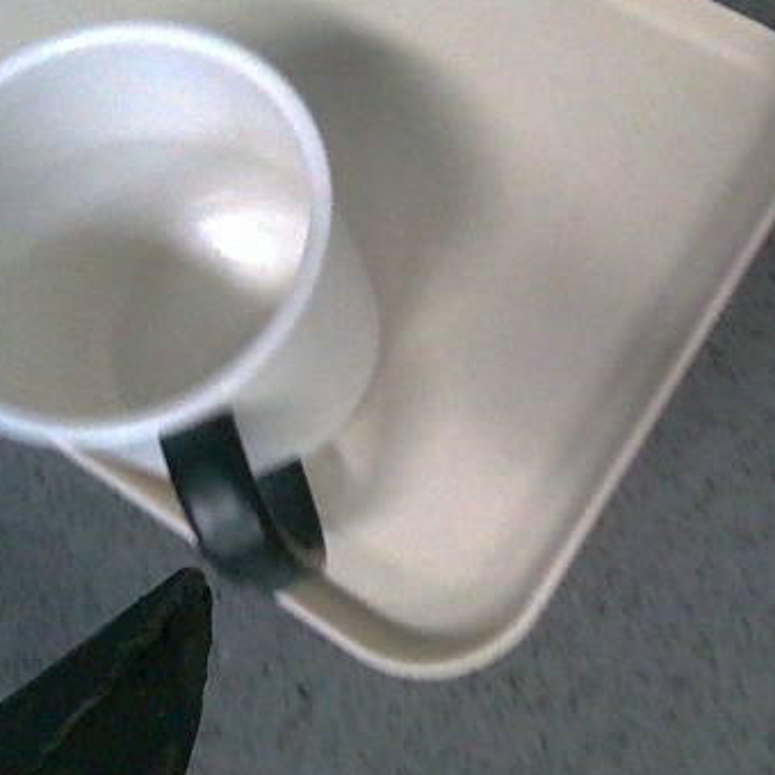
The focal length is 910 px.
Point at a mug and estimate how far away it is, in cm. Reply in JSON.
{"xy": [126, 272], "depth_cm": 26.7}
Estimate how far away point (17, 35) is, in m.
0.303
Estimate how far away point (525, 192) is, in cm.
28.0
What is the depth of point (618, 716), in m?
0.235
